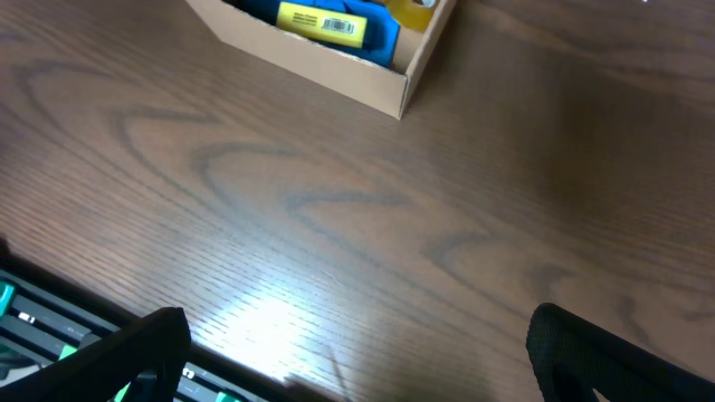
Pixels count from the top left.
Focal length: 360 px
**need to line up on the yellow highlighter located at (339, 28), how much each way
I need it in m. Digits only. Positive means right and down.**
-0.015, -0.076

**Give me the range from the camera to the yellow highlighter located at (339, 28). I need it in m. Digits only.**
0.303

